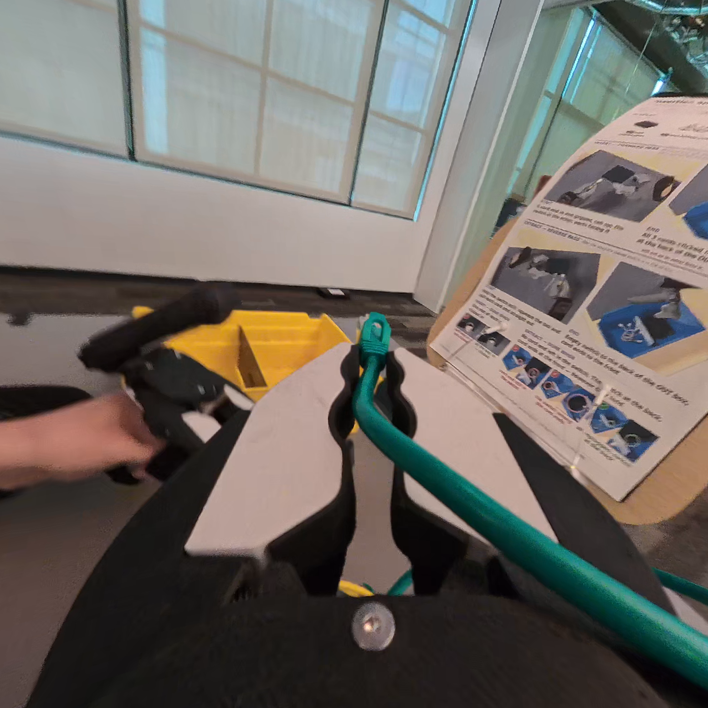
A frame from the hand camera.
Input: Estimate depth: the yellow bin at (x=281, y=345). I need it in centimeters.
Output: 63.2
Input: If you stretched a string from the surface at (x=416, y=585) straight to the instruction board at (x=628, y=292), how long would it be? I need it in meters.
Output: 0.349
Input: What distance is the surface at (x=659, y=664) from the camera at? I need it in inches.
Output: 1.8
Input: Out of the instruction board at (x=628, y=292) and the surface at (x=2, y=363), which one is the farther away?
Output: surface at (x=2, y=363)
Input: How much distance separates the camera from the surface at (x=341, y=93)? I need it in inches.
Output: 110.2
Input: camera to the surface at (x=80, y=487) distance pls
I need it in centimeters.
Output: 37.8
